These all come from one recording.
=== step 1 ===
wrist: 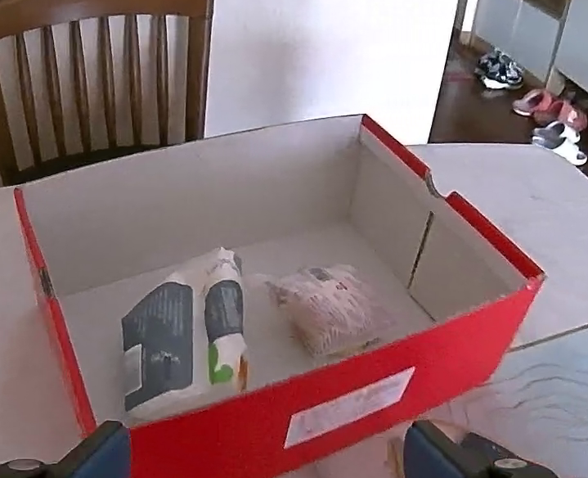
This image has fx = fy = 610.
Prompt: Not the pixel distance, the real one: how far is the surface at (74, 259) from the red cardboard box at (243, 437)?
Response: 8.4 inches.

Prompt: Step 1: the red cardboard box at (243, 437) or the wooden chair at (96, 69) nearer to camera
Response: The red cardboard box.

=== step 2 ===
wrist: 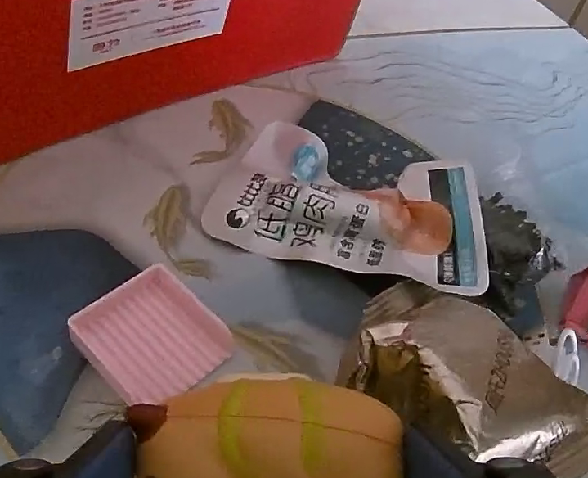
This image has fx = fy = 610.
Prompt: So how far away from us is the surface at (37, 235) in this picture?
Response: 8.8 inches.

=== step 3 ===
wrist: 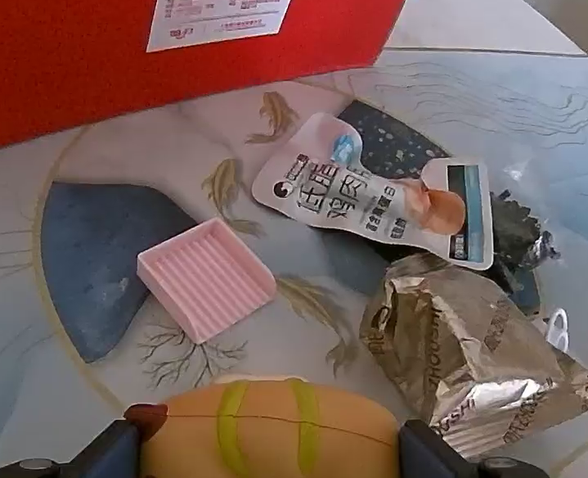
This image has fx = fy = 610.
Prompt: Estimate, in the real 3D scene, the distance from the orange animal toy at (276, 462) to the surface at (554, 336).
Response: 7.3 inches.

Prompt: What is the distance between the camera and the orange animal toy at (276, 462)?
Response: 5.2 inches.

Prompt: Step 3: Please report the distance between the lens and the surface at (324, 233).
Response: 11.3 inches.

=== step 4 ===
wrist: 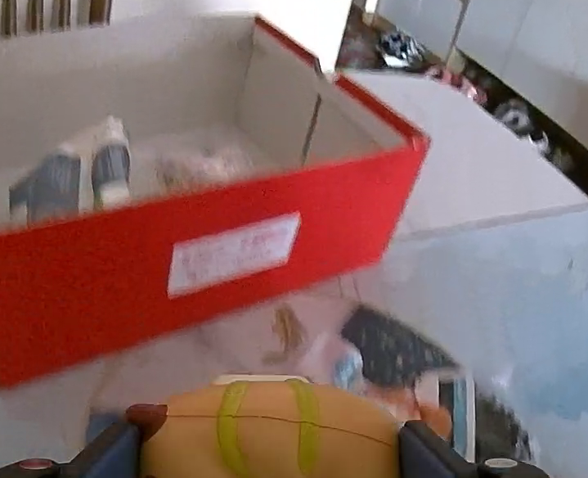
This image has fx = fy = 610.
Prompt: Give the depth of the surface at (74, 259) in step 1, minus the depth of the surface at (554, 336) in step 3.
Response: 6.6 inches.

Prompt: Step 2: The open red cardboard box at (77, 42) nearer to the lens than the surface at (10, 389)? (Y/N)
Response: N.

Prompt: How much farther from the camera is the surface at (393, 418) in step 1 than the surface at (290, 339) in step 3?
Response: 5.3 inches.

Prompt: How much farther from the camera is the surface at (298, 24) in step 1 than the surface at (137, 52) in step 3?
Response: 37.9 inches.

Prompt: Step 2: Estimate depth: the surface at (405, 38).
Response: 16.0 inches.

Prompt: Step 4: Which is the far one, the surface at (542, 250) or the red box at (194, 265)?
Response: The surface at (542, 250).

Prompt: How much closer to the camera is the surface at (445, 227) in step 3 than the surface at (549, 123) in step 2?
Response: 3.7 inches.

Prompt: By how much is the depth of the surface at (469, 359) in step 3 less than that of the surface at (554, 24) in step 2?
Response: 12.9 inches.

